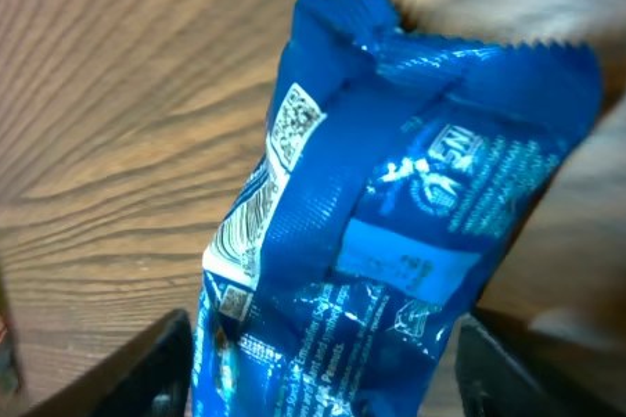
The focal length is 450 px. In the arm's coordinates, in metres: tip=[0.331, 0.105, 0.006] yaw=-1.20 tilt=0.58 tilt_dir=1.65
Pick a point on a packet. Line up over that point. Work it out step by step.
Packet: pixel (428, 125)
Going straight down, the gripper lands at: (322, 334)
Offset right in the picture: about 0.021 m
Offset up in the picture: about 0.046 m
Picture right, in the arm's axes = (cos(yaw), sin(yaw)) = (cos(-1.20), sin(-1.20)) = (0.362, -0.932)
Picture up, in the arm's axes = (-sin(yaw), cos(yaw)) = (0.932, 0.362)
Move = offset right * picture right + offset up * picture up = 0.021 * (0.362, -0.932) + 0.046 * (0.932, 0.362) = (0.050, -0.003) m
Goal = tip + move = (0.331, 0.105) + (0.050, -0.003) = (0.381, 0.102) m
Distance to move = sqrt(0.050^2 + (-0.003)^2) = 0.050 m
Lined up to begin with (within 0.02 m)? 0.050 >= 0.02, so no
